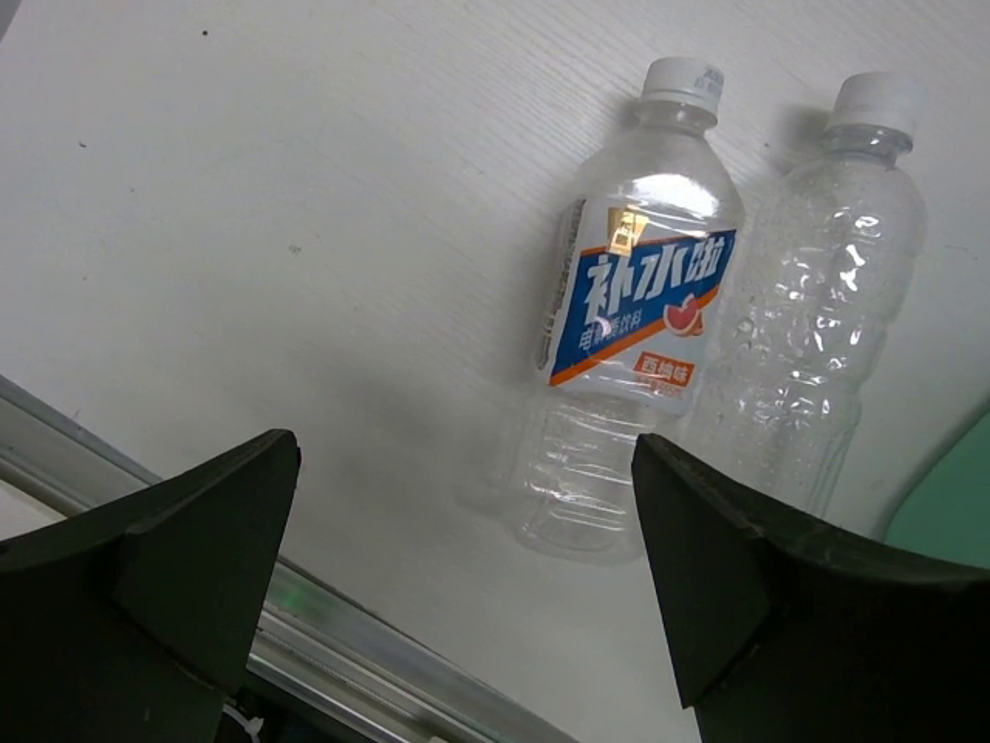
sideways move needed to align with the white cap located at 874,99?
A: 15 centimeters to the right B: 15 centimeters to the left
A: 15 centimeters to the right
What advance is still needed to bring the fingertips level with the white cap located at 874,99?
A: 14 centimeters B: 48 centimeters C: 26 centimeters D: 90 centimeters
A: 14 centimeters
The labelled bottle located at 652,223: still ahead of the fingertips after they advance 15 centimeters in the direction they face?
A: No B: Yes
A: No
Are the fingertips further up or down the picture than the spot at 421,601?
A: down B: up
B: up
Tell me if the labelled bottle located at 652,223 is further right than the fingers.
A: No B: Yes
B: Yes
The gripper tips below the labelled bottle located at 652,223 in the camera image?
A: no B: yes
B: yes
